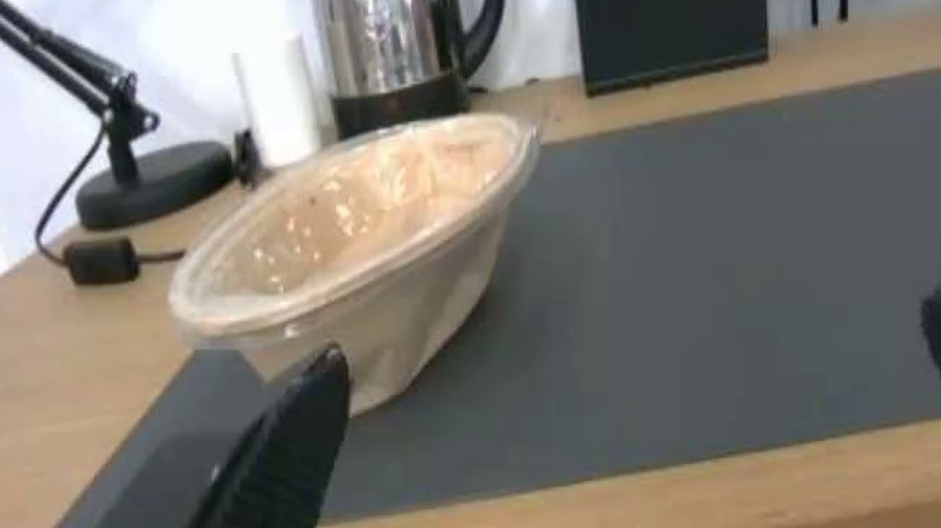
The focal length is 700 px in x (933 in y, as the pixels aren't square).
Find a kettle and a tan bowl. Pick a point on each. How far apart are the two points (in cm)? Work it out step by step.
Kettle: pixel (400, 57), depth ≈ 71.2 cm
Tan bowl: pixel (396, 288), depth ≈ 28.4 cm
Difference across the image ≈ 20.2 cm
Depth difference = 71.2 − 28.4 = 42.8 cm
Total distance = √(difference across the image² + depth difference²) = √(20.2² + 42.8²) = 47.3 cm
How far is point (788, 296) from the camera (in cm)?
33.9
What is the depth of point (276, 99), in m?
0.677
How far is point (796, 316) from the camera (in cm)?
32.4
